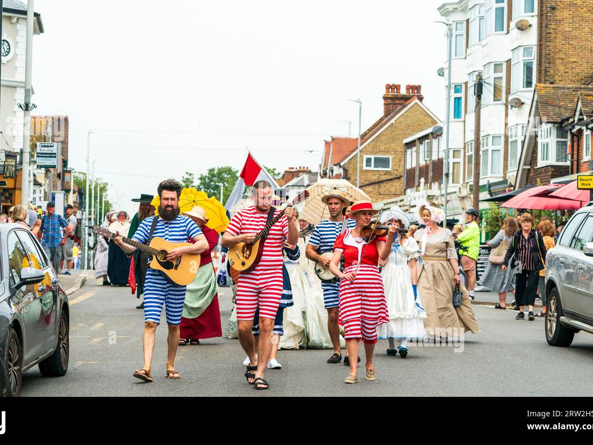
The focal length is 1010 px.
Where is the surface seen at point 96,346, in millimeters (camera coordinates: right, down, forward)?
(-2492, 1548, 12490)

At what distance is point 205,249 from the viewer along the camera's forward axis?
362 inches

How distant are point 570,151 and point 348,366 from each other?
1110 inches

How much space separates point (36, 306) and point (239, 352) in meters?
3.89

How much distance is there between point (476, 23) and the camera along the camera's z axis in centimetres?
4800

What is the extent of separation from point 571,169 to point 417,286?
25.4m

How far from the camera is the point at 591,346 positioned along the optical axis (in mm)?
13845

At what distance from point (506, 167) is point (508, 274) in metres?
23.6

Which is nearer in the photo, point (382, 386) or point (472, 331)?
point (382, 386)

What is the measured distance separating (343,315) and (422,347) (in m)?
3.84

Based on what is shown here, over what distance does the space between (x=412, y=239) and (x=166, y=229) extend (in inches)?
178

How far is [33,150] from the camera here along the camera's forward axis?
6603 cm

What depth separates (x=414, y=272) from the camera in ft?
43.7

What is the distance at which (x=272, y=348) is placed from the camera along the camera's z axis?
10.6m

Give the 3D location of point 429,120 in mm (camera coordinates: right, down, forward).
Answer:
(9958, -7607, 75663)

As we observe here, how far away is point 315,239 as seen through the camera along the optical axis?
428 inches

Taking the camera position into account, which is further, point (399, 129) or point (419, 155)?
point (399, 129)

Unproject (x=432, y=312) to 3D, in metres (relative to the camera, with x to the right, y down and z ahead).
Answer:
(1.78, 1.18, 13.26)

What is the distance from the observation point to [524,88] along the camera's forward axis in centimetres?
4233
